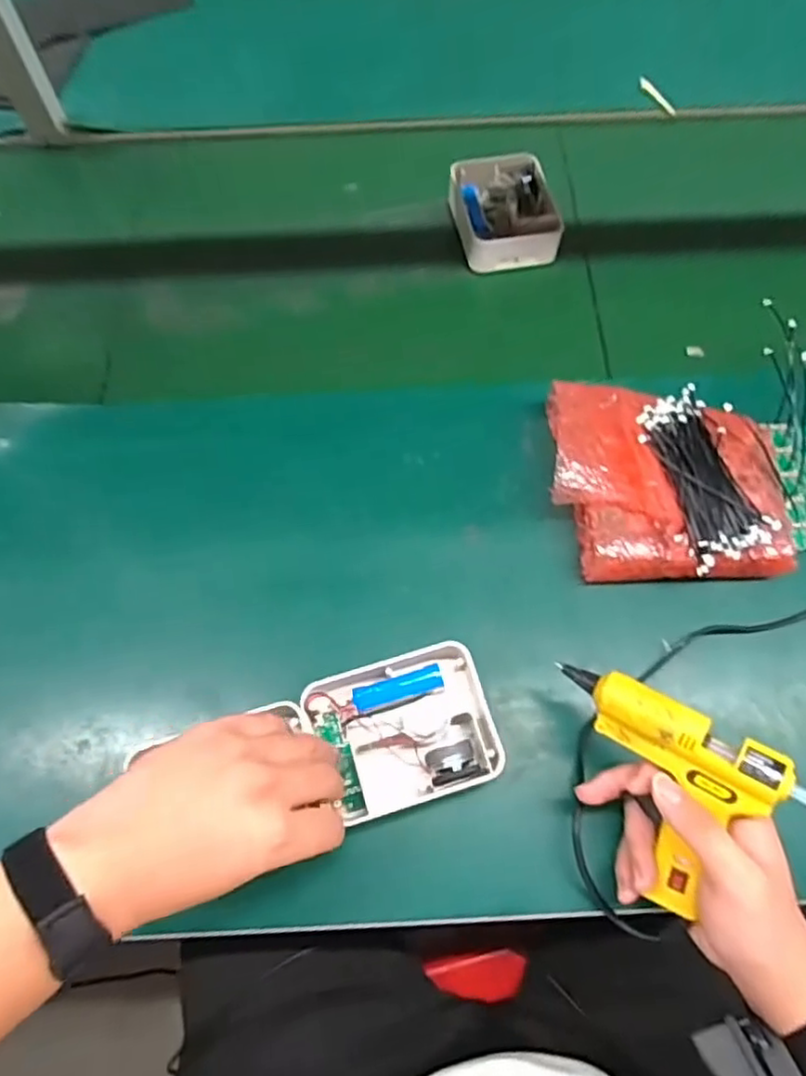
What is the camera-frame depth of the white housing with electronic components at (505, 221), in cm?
69.4
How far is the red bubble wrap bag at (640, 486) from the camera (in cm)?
54.4
